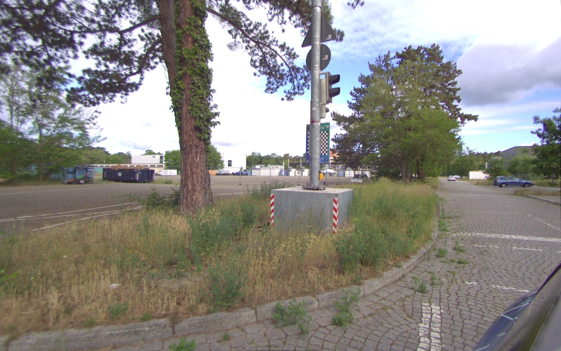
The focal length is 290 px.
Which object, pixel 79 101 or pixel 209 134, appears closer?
pixel 209 134

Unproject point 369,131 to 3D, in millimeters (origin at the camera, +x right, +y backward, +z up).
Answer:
(12878, -40278, 5453)

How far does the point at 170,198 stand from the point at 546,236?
32.4ft

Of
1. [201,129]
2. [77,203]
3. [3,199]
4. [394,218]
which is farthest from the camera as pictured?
[3,199]

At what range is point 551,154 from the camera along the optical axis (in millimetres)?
23189

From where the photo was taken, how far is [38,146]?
23730mm

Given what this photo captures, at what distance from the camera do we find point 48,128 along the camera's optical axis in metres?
22.5

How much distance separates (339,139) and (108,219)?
122 feet

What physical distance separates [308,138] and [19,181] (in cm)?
2832

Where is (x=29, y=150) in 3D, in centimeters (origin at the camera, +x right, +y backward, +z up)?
(-2038, -2387, 170)

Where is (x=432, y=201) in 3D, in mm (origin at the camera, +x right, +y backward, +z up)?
(7867, -14627, -1396)

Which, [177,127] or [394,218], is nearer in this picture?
[394,218]

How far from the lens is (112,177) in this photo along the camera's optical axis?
35066 mm

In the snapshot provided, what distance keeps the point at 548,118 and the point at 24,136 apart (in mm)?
42095

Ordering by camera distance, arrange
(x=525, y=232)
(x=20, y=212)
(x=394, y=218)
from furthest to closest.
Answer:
(x=20, y=212), (x=525, y=232), (x=394, y=218)

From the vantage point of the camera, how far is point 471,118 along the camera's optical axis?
129 ft

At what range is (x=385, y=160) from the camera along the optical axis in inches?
1484

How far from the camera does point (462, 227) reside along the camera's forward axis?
8800mm

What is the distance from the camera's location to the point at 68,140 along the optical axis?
23310 millimetres

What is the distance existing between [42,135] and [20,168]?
2839 mm

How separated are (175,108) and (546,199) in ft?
77.9

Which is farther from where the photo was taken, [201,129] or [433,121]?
[433,121]

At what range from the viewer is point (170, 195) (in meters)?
8.41
